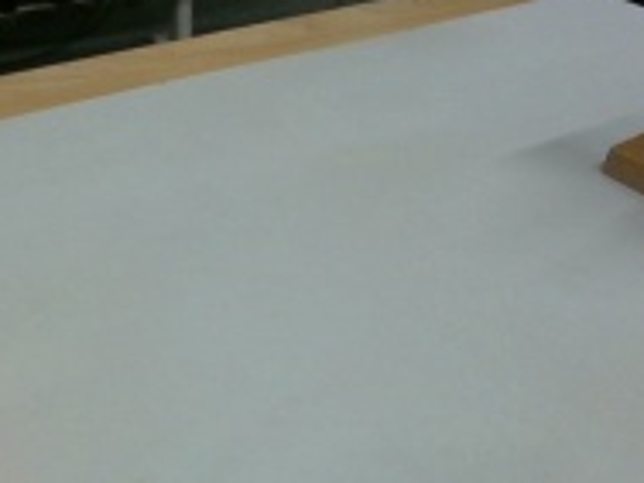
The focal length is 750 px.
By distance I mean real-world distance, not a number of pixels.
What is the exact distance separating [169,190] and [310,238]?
7.3 cm

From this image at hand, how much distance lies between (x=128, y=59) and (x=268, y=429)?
350mm

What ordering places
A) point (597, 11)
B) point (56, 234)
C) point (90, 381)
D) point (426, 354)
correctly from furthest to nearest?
point (597, 11), point (56, 234), point (426, 354), point (90, 381)

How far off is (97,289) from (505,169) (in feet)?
0.726

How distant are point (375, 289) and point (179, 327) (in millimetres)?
82

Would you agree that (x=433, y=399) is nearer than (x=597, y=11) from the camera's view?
Yes

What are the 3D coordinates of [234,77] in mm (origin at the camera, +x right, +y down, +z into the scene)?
(-55, -100, 458)

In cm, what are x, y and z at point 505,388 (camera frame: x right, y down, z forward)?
(6.4, 5.3, 27.1)

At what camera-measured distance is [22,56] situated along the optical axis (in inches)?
73.78

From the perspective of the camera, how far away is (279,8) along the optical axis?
7.497 feet

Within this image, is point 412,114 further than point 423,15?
No

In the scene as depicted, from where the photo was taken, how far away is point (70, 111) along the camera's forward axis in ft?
1.321

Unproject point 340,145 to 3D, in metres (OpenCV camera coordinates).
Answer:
(0.009, -0.050, 0.403)

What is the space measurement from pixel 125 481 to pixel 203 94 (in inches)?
10.56

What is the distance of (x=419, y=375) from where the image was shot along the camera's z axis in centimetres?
27.2

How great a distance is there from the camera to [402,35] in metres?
0.538

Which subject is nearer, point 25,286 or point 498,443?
point 498,443

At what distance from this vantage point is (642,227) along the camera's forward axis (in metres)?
0.368

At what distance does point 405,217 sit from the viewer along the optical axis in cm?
35.3

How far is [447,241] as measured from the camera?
341 millimetres

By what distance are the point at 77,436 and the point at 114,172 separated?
162 mm

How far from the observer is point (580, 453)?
25.1 cm

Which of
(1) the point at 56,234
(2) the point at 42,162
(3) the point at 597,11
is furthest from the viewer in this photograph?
(3) the point at 597,11
